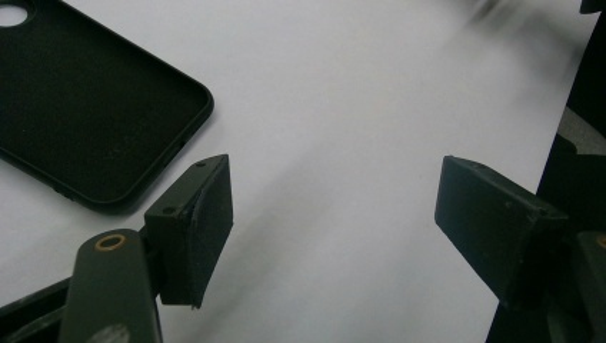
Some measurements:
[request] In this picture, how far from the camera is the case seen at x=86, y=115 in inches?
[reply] 5.7 inches
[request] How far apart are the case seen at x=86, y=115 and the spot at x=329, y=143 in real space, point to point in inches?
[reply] 4.8 inches
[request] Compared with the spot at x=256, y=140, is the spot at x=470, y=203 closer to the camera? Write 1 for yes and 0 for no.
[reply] 1
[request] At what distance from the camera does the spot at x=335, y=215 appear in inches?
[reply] 6.2 inches
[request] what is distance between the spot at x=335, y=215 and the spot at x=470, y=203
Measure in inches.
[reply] 3.1 inches
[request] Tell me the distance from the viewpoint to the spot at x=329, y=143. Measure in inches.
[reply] 7.0 inches
